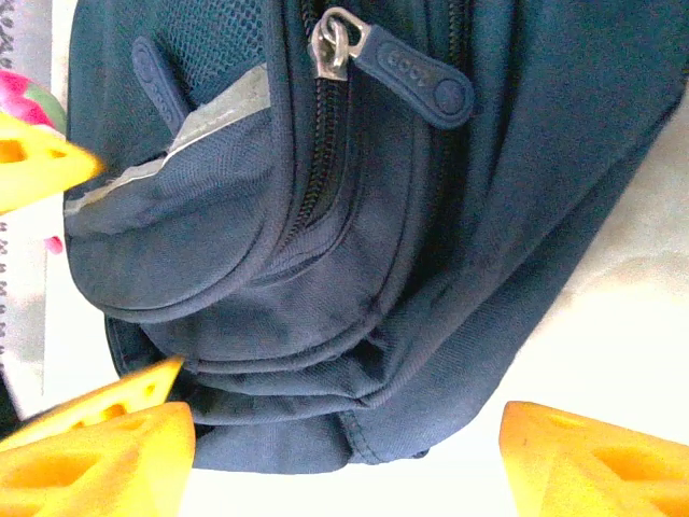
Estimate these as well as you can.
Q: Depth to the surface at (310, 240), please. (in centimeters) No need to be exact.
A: About 12 cm
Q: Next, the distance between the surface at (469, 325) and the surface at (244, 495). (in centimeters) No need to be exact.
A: About 21 cm
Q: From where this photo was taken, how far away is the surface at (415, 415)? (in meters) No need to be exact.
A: About 0.15 m
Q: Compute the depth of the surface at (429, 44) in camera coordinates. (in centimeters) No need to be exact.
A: About 11 cm
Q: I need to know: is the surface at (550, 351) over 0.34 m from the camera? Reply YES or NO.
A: NO
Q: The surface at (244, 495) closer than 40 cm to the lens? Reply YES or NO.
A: YES
